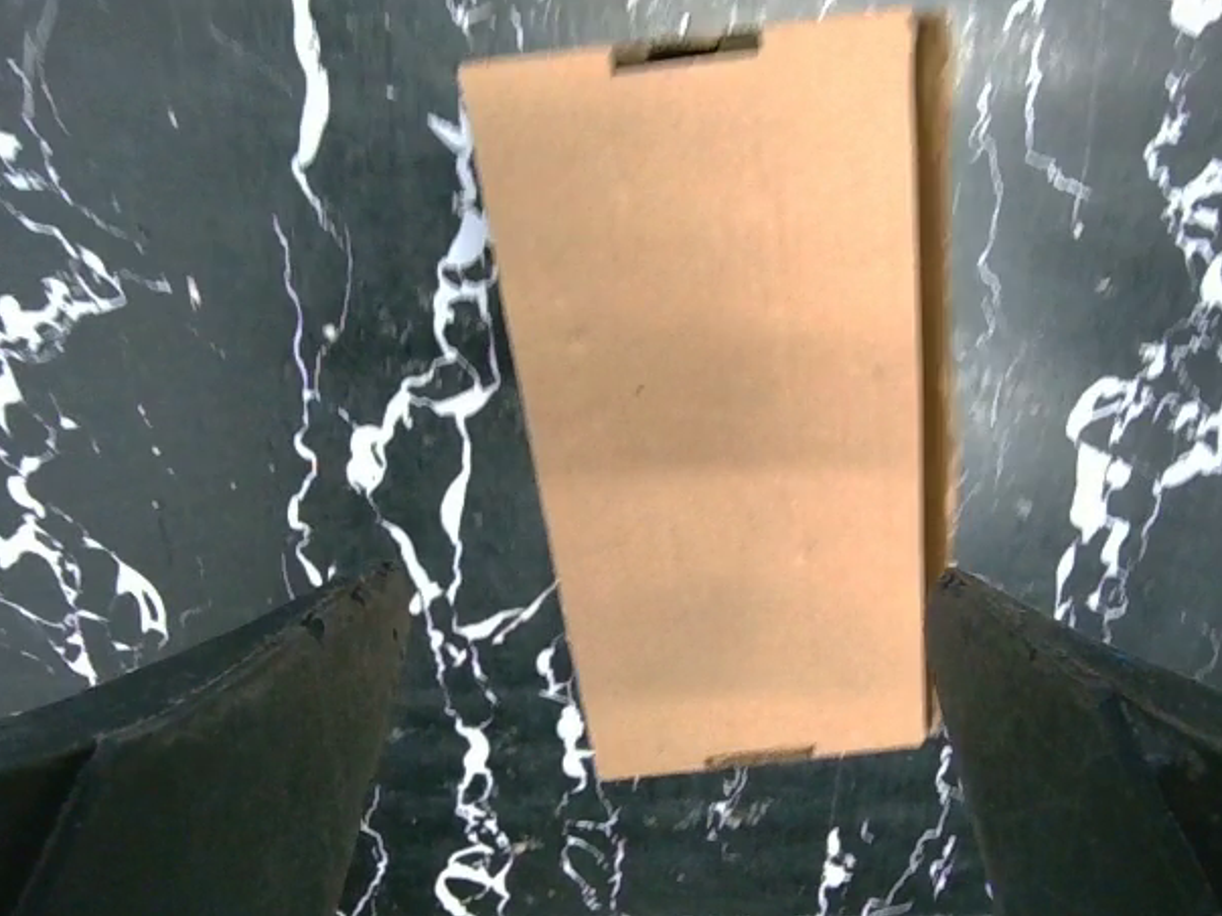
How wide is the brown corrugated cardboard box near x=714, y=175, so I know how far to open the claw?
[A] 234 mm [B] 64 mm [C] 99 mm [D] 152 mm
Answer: C
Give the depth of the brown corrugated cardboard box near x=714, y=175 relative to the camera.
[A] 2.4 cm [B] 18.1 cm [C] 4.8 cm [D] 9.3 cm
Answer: B
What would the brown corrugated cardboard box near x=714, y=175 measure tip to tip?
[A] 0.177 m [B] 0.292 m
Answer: A
